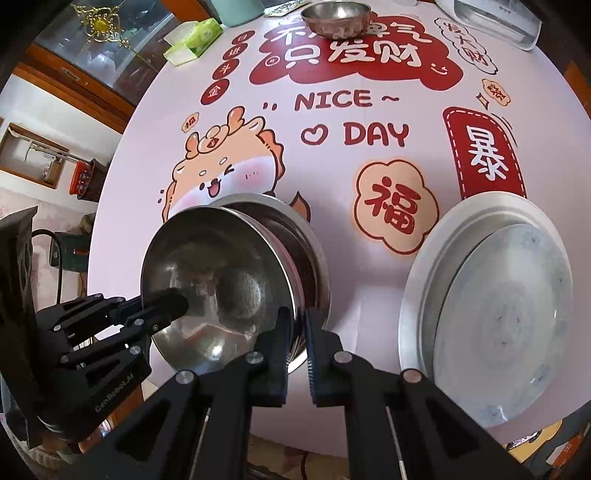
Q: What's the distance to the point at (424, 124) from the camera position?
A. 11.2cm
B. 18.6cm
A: B.
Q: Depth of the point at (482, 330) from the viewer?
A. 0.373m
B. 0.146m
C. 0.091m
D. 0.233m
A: B.
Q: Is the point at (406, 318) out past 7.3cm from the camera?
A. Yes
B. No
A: A.
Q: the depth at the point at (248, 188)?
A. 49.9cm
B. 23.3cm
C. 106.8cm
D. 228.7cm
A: B.
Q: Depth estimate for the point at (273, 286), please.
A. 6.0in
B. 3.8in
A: A.
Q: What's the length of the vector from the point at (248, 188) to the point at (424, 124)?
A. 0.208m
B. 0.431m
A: A.
